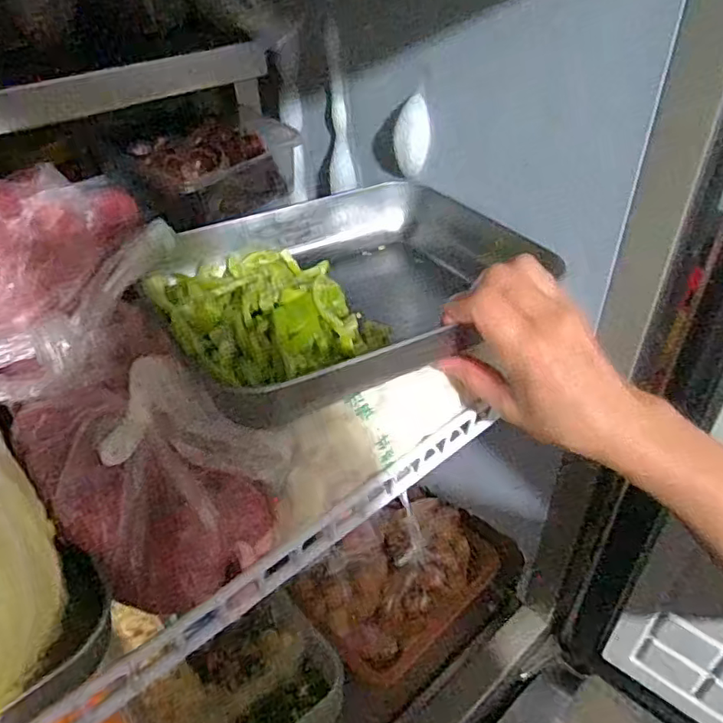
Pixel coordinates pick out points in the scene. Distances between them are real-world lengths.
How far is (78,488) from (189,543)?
6.4 cm

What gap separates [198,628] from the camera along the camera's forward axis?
29.9 centimetres

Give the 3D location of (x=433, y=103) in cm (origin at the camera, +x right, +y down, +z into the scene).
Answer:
(5.3, -19.1, 43.8)

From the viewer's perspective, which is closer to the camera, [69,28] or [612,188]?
[612,188]

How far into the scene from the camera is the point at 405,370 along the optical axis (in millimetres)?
368

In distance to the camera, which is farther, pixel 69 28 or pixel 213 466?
pixel 69 28

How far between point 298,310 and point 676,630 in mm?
432

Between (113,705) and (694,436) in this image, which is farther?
(694,436)

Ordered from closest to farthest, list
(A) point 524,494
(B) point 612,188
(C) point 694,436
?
(C) point 694,436, (B) point 612,188, (A) point 524,494

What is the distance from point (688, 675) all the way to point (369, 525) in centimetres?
31.5

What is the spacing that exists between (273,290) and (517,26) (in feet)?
0.75

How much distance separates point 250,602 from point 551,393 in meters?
0.20

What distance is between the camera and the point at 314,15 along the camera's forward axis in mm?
472

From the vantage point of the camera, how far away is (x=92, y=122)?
1.583 ft

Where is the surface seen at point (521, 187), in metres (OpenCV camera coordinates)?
(0.115, -0.124, 0.422)

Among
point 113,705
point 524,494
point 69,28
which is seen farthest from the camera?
point 524,494

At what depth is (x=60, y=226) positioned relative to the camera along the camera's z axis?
0.38m

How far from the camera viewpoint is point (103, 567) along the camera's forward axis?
0.969 ft

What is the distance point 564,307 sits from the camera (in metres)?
0.31

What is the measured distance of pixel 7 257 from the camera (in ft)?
1.21

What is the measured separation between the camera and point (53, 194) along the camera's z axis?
1.223ft

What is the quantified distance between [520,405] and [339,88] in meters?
0.33

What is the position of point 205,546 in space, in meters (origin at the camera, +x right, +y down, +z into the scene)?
(-0.080, 0.095, 0.302)
